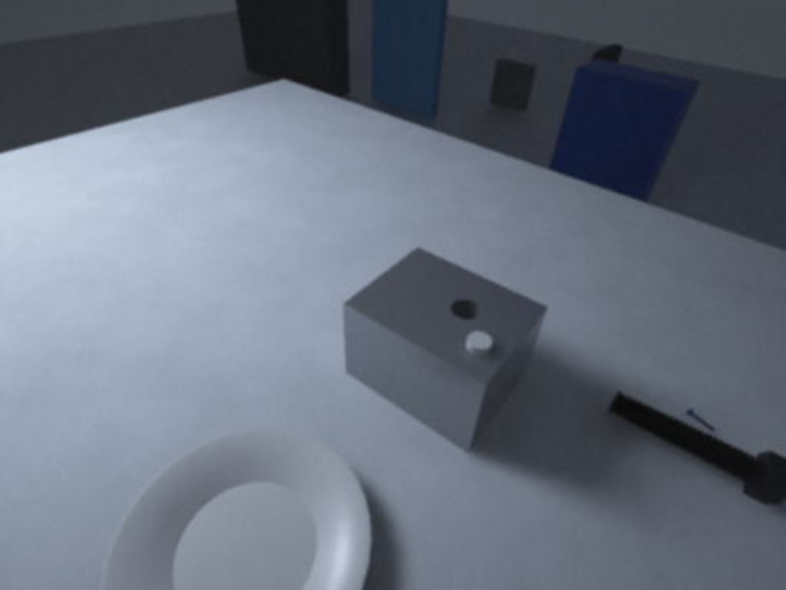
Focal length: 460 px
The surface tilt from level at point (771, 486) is 60°.
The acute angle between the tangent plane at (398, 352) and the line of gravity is 0°.
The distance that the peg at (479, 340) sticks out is 0.6 centimeters.
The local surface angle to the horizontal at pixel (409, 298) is 0°.
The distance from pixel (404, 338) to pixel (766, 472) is 25.1 centimeters.
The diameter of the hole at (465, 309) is 2.2 centimeters.
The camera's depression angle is 41°.
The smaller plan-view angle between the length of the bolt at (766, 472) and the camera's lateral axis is 36°.
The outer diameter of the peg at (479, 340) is 1.6 centimeters.
